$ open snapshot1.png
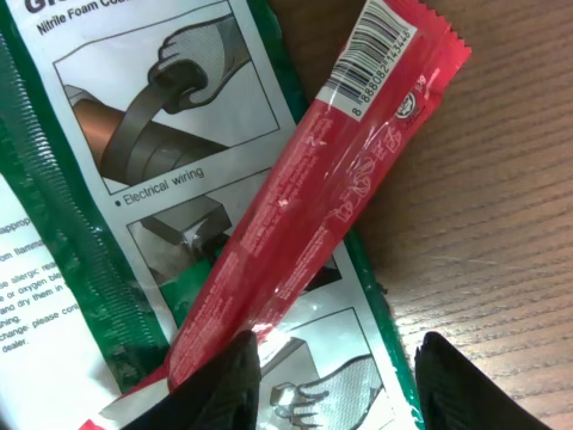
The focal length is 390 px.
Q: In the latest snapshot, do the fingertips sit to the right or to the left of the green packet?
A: right
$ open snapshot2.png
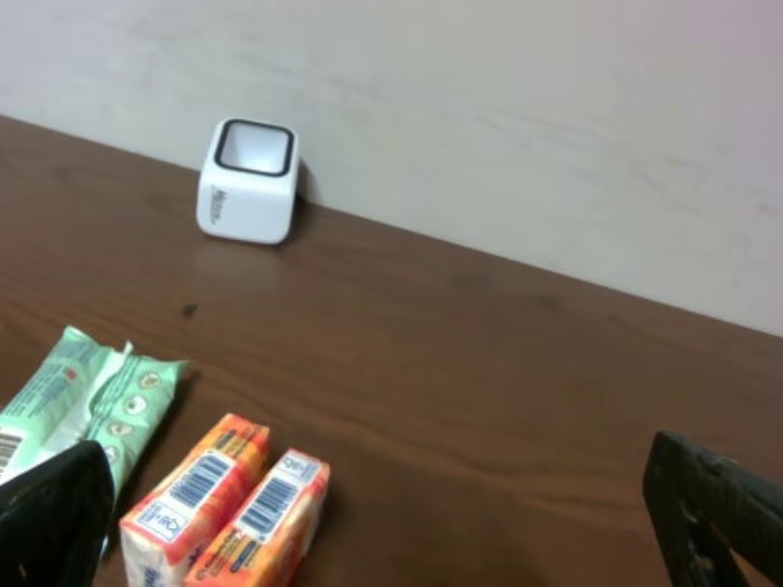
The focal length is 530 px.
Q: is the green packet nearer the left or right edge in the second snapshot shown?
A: left
